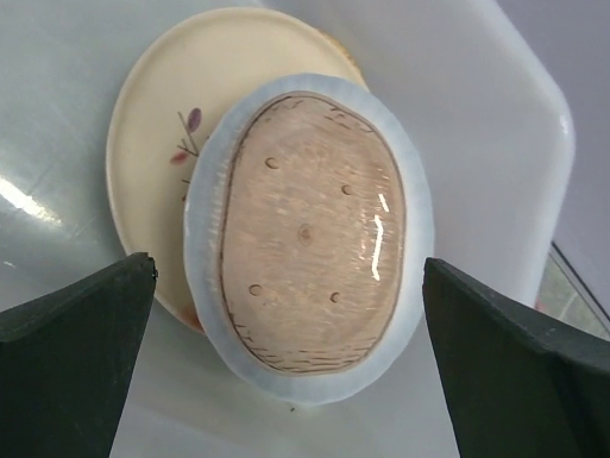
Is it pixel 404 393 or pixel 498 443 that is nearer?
pixel 498 443

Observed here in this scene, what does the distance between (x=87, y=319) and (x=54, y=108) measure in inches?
7.82

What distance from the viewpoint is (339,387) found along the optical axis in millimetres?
261

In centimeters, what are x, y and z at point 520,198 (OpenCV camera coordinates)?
(15.2, -2.2, 32.6)

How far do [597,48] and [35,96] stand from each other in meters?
0.377

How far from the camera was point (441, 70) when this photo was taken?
33.7 cm

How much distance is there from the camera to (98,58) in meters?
0.271

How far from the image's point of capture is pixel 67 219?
260 millimetres

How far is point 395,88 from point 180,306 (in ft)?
0.795

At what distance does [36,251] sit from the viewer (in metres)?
0.252

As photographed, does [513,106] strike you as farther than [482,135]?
No

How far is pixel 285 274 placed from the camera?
257 mm

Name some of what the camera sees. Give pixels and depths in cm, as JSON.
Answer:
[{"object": "plastic bin", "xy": [498, 66], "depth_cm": 31.4}]

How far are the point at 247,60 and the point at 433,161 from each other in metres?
0.191

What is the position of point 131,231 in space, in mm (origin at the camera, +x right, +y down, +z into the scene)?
(-89, 1, 239)

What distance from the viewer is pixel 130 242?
23.8 cm

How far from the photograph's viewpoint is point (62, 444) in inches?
3.80

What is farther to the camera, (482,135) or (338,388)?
(482,135)
